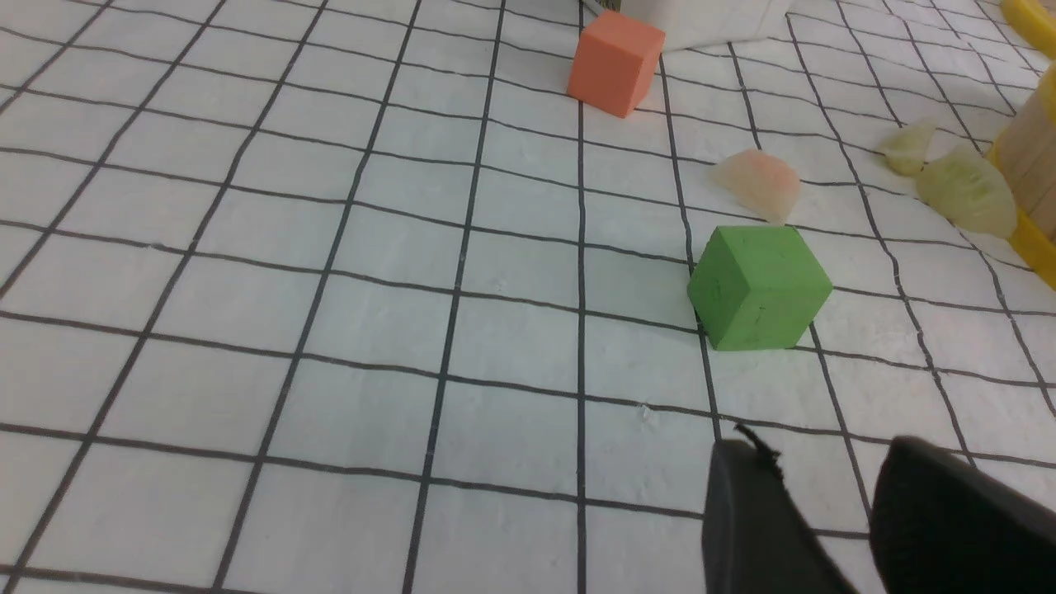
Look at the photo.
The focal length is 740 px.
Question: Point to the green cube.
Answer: (760, 288)

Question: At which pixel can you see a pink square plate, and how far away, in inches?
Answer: Pink square plate not found

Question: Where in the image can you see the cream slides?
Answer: No cream slides in view

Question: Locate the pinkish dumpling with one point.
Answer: (757, 184)

